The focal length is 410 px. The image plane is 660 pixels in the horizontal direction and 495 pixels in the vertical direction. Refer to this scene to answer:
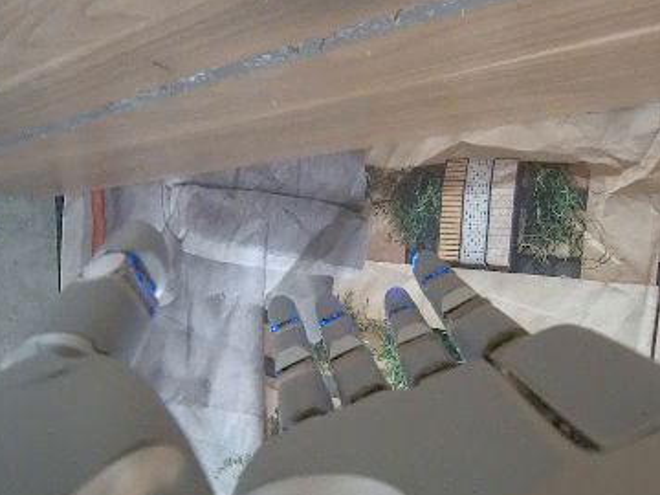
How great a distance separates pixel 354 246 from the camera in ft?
1.869

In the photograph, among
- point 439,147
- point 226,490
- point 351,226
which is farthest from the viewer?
point 226,490

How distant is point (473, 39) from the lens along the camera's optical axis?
30.5 centimetres

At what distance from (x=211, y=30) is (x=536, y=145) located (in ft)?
1.200

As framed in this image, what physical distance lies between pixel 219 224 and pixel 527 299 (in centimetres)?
50.3

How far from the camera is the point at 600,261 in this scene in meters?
0.421

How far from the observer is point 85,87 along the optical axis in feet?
1.300

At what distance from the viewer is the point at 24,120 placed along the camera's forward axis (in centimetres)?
48.2

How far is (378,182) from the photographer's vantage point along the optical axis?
0.574 metres

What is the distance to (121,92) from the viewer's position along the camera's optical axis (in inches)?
16.05

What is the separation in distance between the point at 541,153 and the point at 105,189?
2.668 ft

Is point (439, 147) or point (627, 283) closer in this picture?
point (627, 283)

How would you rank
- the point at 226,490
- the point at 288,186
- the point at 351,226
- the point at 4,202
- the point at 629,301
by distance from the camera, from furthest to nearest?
the point at 4,202
the point at 226,490
the point at 288,186
the point at 351,226
the point at 629,301

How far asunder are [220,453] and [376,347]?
1.293 ft

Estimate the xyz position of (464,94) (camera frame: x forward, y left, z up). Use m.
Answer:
(0.405, -0.133, 0.135)

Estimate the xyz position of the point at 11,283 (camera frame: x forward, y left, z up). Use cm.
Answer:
(92.1, 66.6, -7.5)

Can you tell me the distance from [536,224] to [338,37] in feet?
0.984

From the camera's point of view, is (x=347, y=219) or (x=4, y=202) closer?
(x=347, y=219)

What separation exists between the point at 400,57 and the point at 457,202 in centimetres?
22.1

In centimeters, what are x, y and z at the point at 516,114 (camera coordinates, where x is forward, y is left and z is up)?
(45.5, -20.8, 13.4)

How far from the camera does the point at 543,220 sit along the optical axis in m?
0.457

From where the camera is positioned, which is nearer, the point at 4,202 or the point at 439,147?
the point at 439,147

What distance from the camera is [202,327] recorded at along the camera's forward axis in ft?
2.456
